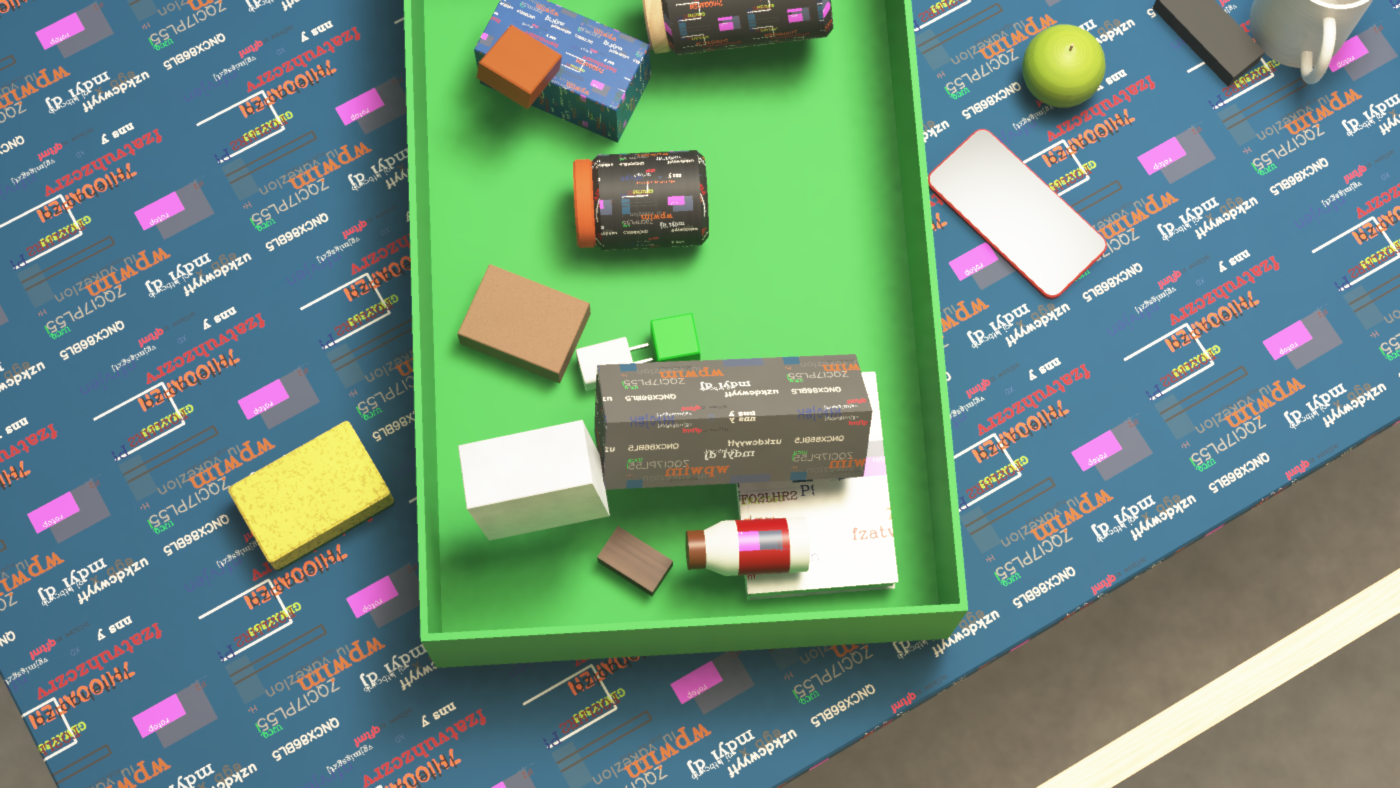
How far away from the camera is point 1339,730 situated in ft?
8.22

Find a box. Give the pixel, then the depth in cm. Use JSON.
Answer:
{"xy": [533, 480], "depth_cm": 164.3}

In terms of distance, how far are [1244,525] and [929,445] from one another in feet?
2.94

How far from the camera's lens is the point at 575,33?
1840 mm

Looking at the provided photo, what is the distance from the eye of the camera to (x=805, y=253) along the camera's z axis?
1.86m

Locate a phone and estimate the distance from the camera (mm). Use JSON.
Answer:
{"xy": [1016, 214], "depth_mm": 1870}

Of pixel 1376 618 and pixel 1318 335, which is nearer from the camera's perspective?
pixel 1376 618

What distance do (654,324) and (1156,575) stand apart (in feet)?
3.14

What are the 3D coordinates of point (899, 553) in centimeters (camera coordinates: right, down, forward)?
(15.8, 12.6, 179.5)

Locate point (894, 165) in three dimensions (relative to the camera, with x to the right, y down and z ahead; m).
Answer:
(0.161, -0.190, 1.886)

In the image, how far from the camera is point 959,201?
187.3 centimetres

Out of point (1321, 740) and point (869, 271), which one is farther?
point (1321, 740)

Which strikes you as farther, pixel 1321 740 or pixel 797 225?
pixel 1321 740

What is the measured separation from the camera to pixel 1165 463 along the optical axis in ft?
5.98

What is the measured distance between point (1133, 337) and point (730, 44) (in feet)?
1.33

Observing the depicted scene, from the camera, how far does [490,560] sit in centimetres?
178.9

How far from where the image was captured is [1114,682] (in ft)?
8.25

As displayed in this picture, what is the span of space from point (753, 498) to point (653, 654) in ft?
0.47

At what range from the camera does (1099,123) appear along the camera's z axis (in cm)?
190.3
